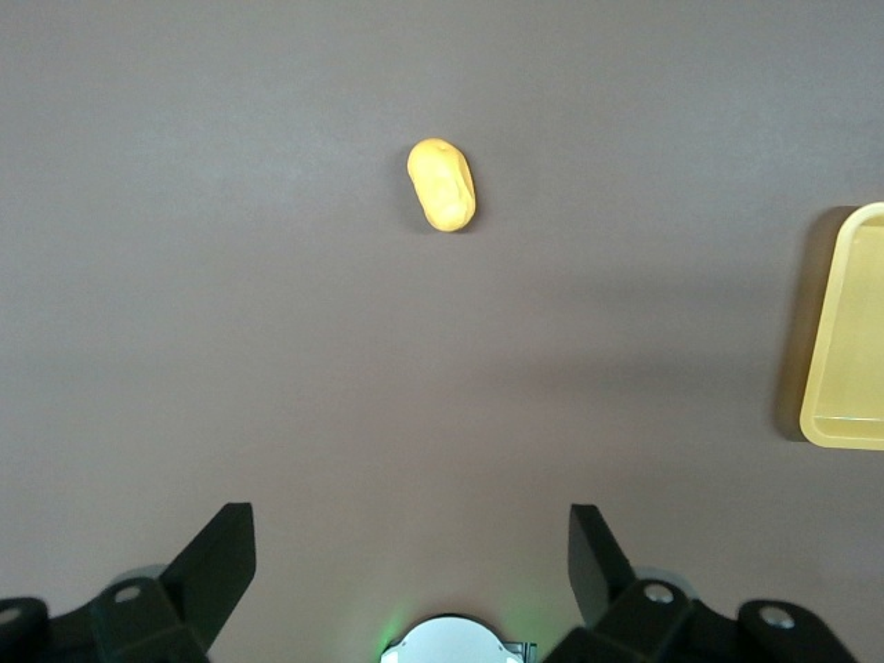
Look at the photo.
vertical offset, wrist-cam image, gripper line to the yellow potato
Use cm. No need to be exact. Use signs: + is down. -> -18
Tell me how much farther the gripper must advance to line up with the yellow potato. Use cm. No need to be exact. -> 35
